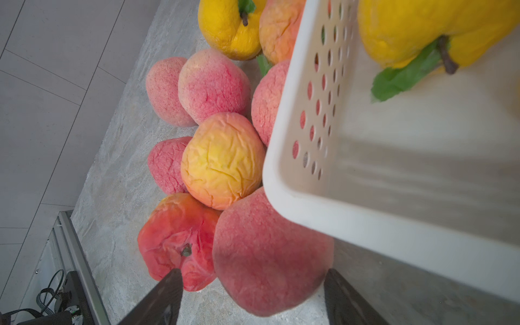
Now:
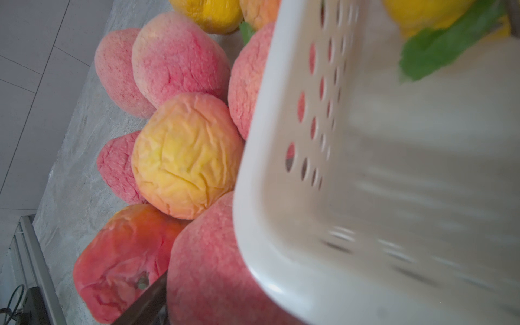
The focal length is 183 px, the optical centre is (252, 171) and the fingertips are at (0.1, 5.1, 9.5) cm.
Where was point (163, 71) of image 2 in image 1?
[203, 93]
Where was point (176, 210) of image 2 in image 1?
[218, 201]
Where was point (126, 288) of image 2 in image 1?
[175, 255]
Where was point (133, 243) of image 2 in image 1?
[183, 221]
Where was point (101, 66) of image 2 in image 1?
[152, 86]
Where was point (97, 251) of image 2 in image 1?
[156, 225]
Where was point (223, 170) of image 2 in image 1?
[252, 165]
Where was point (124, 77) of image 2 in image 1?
[169, 94]
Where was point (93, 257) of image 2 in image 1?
[154, 229]
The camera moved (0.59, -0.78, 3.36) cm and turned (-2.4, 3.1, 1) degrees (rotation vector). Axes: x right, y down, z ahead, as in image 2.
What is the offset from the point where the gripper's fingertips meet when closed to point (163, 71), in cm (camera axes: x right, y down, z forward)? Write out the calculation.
In image 1: (203, 93)
Lens distortion: small
Corrected for the turn = (203, 93) rotated by (2.4, -3.1, -1) degrees = (190, 83)
Parallax in x = 190 - 163 = 27 px
Pixels from centre = 190 - 252 = -62 px
Depth = (focal length * move right - pixels from centre * move ahead) / parallax = (183 * 0.59 - (-62) * 3.36) / 27 = (107.97 - (-208.32)) / 27 = 316.29 / 27 = 11.7 cm
Right of the camera: about -5.7 cm
Down from the camera: about -6.0 cm
From the fingertips = (right, down, depth) - fingertips = (-5.7, -6.0, 11.7) - (0.1, 5.1, 9.5) = (-5.8, -11.1, 2.2) cm
Between the fingers? no
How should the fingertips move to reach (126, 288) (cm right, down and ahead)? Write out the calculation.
In image 1: (175, 255)
Lens distortion: small
Corrected for the turn = (175, 255) rotated by (2.4, -3.1, -1) degrees = (166, 249)
Parallax in x = 166 - 126 = 40 px
Pixels from centre = 166 - 252 = -86 px
Depth = (focal length * move right - pixels from centre * move ahead) / parallax = (183 * 0.59 - (-86) * 3.36) / 40 = (107.97 - (-288.96)) / 40 = 396.93 / 40 = 9.9 cm
Right of the camera: about -6.9 cm
Down from the camera: about 6.0 cm
From the fingertips = (right, down, depth) - fingertips = (-6.9, 6.0, 9.9) - (0.1, 5.1, 9.5) = (-7.0, 0.9, 0.4) cm
Between the fingers? no
